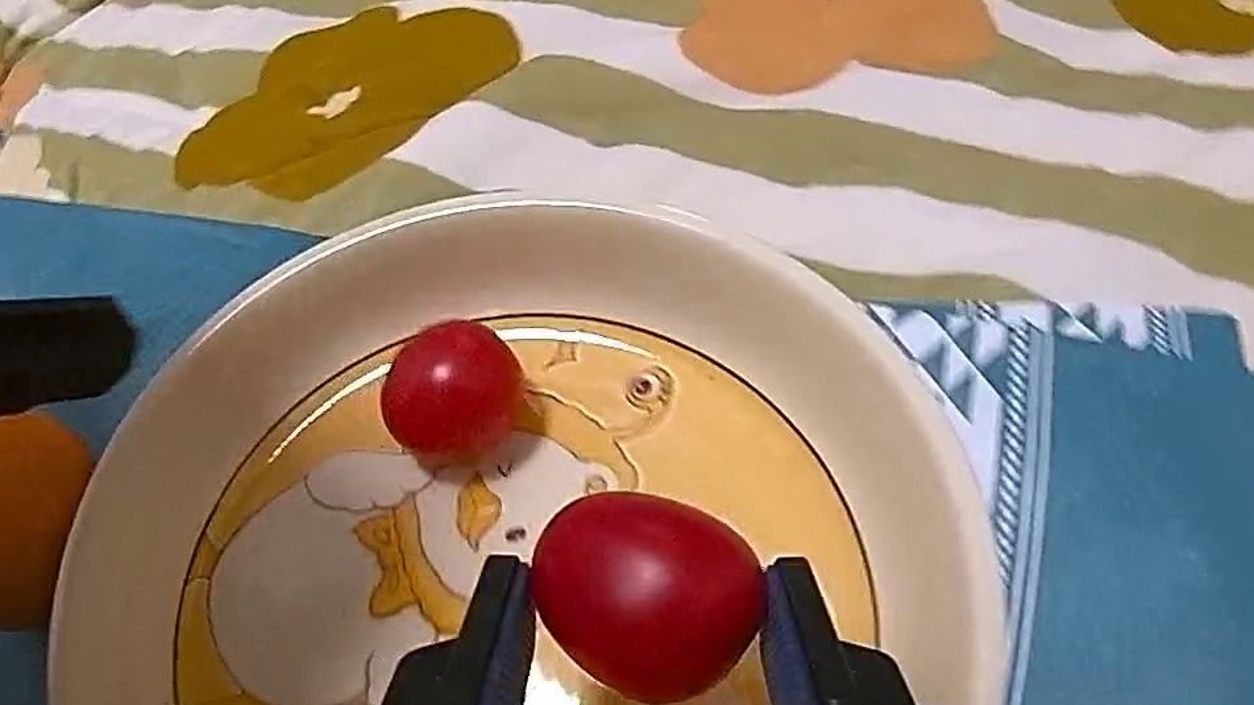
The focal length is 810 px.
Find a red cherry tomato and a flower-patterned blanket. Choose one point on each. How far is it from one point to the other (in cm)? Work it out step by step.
Red cherry tomato: at (452, 386), depth: about 17.2 cm
Flower-patterned blanket: at (935, 53), depth: about 55.1 cm
Offset across the image: about 36.4 cm
Depth offset = 55.1 - 17.2 = 37.9 cm
Straight-line distance = sqrt(offset across the image^2 + depth offset^2) = sqrt(36.4^2 + 37.9^2) = 52.5 cm
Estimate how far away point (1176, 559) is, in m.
0.155
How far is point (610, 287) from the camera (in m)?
0.198
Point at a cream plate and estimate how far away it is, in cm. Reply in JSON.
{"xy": [261, 552], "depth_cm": 17.9}
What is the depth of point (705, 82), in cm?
55.2
